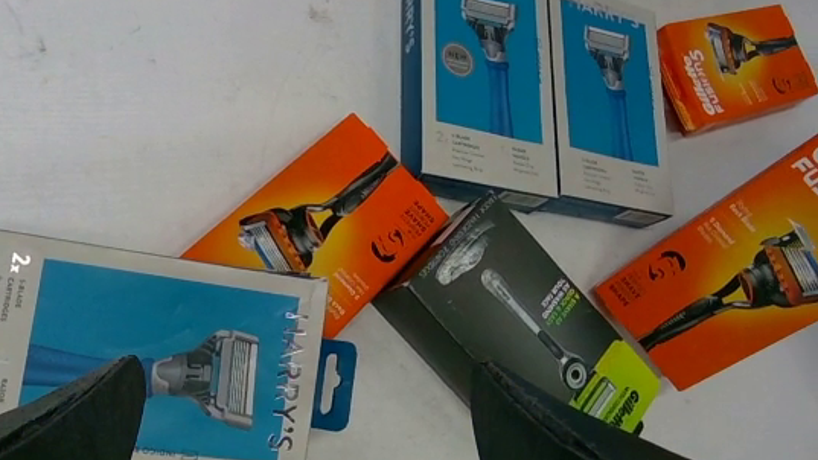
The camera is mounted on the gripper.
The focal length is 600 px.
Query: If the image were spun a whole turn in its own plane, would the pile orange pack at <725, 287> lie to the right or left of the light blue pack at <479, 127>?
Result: right
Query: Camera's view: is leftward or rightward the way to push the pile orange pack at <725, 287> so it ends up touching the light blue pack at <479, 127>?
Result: leftward
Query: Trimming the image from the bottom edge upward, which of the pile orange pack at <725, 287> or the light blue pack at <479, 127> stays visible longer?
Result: the light blue pack
